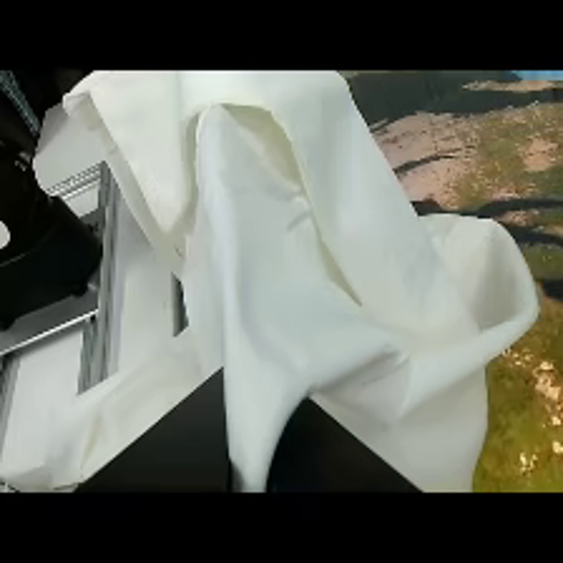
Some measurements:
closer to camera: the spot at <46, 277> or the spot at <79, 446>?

spot at <79, 446>

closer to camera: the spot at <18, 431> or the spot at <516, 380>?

spot at <516, 380>

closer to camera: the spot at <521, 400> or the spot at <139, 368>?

spot at <521, 400>

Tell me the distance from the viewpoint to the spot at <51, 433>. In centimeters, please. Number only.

51.4

